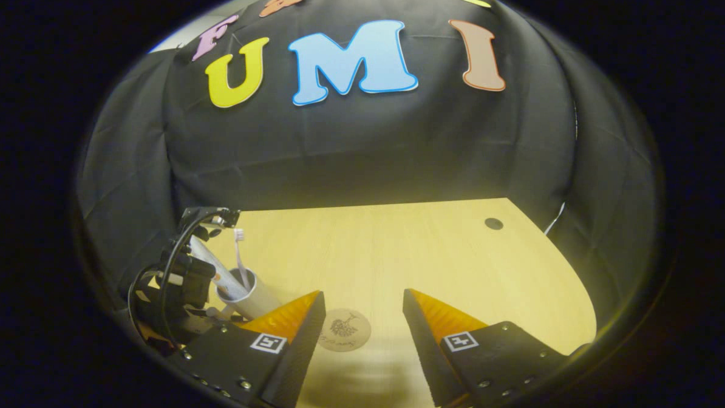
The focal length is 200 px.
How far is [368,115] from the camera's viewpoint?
478 mm

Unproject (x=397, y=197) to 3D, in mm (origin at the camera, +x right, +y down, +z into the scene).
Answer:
(107, -25, 590)

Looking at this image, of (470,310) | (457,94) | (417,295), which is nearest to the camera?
(417,295)

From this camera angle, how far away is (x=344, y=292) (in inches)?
12.36

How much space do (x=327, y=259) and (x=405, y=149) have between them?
37.7 cm

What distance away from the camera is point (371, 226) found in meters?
0.506

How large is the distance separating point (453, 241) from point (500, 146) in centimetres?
34.5

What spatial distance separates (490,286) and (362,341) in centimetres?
24.6

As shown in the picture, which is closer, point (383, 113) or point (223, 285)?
point (223, 285)

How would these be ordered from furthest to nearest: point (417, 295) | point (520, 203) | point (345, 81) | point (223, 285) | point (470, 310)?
point (520, 203) → point (345, 81) → point (470, 310) → point (223, 285) → point (417, 295)

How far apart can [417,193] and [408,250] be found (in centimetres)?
23.5

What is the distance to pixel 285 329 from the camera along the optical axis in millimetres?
83

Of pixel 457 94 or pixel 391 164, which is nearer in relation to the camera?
pixel 457 94

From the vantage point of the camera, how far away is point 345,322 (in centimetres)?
25.5

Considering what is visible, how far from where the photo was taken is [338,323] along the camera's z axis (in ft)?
0.830

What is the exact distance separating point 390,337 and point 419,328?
0.621 ft

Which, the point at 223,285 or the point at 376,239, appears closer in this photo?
the point at 223,285

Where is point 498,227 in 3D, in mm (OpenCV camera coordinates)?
(346, 66, 408)

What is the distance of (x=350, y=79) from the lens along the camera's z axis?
43.2 centimetres

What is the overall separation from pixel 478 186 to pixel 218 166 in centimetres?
94.5

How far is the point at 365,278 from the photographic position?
13.50 inches

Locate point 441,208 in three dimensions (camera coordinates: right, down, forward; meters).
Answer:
(0.230, 0.014, 0.534)

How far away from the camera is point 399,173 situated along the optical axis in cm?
55.0
